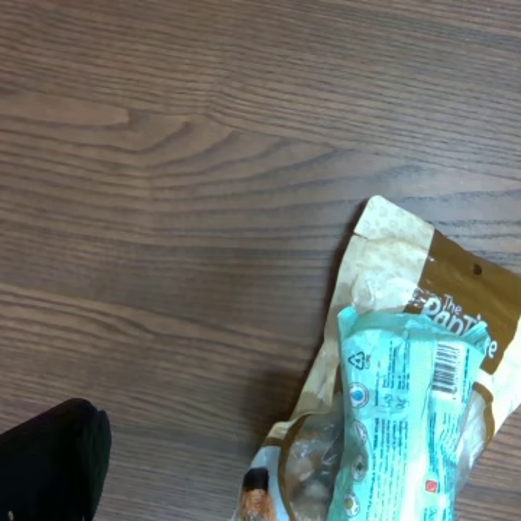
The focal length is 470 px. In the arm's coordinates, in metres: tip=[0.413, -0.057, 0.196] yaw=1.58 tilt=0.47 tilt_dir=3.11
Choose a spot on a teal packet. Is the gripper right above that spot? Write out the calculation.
Teal packet: pixel (410, 391)
Going straight down, the gripper lands at: (316, 320)
Offset right in the image ~ 0.048 m
Offset up in the image ~ -0.030 m
Image right, in the arm's axes = (cos(yaw), sin(yaw)) = (cos(1.58), sin(1.58)) = (-0.009, 1.000)
Image up, in the arm's axes = (-sin(yaw), cos(yaw)) = (-1.000, -0.009)
Move = offset right * image right + offset up * image up = 0.048 * (-0.009, 1.000) + (-0.030) * (-1.000, -0.009) = (0.030, 0.048) m
New position = tip + move = (0.413, -0.057) + (0.030, 0.048) = (0.443, -0.009) m
Length of the move = sqrt(0.030**2 + 0.048**2) = 0.057 m
Lined up (within 0.02 m)? 0.057 >= 0.02, so no
